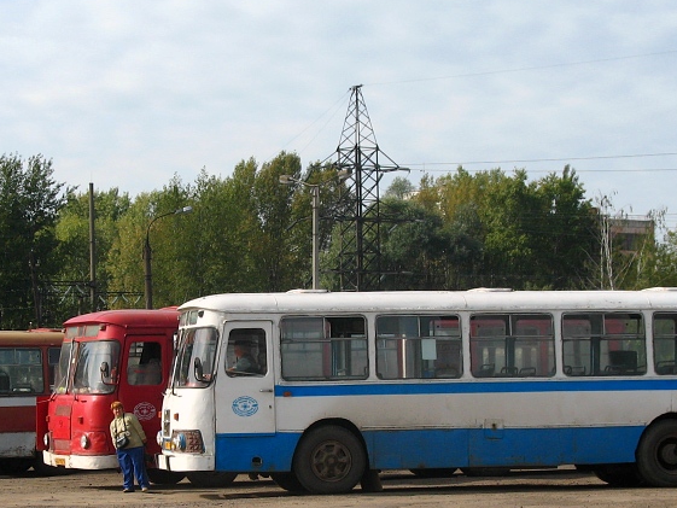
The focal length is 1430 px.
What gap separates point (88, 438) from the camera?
22.6 meters

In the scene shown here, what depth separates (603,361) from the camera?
70.2 feet

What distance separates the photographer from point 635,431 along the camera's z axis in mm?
21309

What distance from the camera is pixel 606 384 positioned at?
21286 millimetres

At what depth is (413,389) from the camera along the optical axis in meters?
20.7

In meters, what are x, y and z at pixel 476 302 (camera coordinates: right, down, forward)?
(2.02, 0.71, 21.27)

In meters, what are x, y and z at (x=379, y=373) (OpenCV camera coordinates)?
(0.59, 1.71, 20.61)

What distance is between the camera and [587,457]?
21.2 meters

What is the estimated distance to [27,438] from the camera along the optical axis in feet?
89.9

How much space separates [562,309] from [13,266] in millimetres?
59192

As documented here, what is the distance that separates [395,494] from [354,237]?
1725 inches

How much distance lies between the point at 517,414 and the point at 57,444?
303 inches

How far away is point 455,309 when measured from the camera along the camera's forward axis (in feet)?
69.4

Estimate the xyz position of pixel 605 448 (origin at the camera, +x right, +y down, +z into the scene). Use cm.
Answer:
(389, 284, 2122)

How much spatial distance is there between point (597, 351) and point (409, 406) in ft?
9.90

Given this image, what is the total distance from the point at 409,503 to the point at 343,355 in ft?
8.54

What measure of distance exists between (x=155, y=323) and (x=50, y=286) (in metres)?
56.6

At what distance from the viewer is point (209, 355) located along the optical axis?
20341mm
